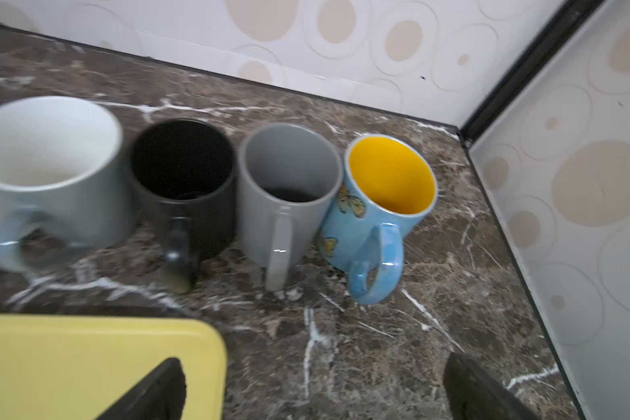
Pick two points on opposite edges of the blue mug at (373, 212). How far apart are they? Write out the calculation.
Real size ~ 13.2 cm
Endpoints: (345, 272), (406, 144)
Size in pixels = sqrt((406 - 345)**2 + (272 - 144)**2) = 142 px
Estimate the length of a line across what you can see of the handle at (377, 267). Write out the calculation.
Real size ~ 7.1 cm
Endpoints: (358, 302), (398, 229)
Size in pixels = sqrt((398 - 358)**2 + (302 - 229)**2) = 83 px
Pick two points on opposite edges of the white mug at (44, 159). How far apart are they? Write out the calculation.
Real size ~ 12.5 cm
Endpoints: (27, 98), (73, 259)
Size in pixels = sqrt((73 - 27)**2 + (259 - 98)**2) = 167 px
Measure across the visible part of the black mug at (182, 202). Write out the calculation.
Real size ~ 7.0 cm
Endpoints: (145, 216), (235, 184)
Size in pixels = sqrt((235 - 145)**2 + (216 - 184)**2) = 96 px
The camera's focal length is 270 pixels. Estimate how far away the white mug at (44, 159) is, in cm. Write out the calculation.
Depth = focal length * real size / size in pixels = 270 * 12.5 / 167 = 20.2 cm
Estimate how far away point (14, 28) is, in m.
0.39
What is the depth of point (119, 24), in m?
0.40
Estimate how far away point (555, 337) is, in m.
0.38
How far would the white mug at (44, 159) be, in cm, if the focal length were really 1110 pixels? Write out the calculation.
Depth = focal length * real size / size in pixels = 1110 * 12.5 / 167 = 83.1 cm
